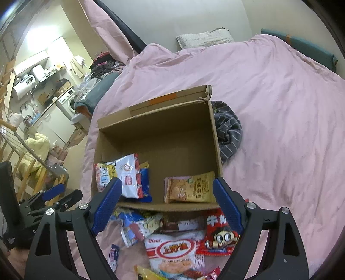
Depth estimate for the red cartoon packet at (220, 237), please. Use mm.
153 mm
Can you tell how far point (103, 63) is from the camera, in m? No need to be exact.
0.80 m
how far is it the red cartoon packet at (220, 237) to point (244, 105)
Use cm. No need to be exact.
37 cm
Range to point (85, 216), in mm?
61 mm
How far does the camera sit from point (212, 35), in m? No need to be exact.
1.02 m
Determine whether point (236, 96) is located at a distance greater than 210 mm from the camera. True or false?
true
